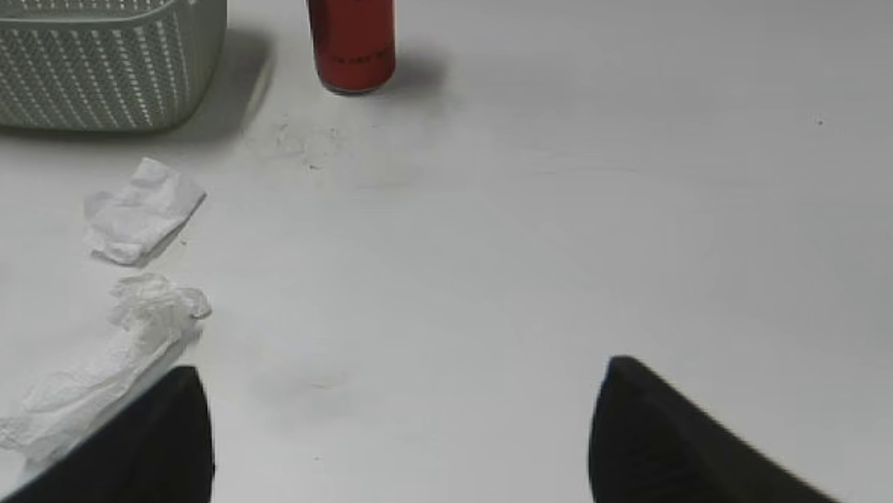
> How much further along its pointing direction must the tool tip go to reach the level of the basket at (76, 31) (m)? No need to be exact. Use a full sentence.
The axial distance from the jaws to the basket at (76, 31) is 0.33 meters.
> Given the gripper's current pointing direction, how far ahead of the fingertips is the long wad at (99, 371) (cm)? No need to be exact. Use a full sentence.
The remaining forward travel before the fingers are even with the long wad at (99, 371) is 20 centimeters.
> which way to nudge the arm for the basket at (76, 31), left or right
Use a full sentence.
From the hand's current position, the basket at (76, 31) is to the left.
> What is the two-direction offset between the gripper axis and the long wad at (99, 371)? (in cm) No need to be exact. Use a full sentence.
The gripper should go 14 centimeters to the left and 12 centimeters down.
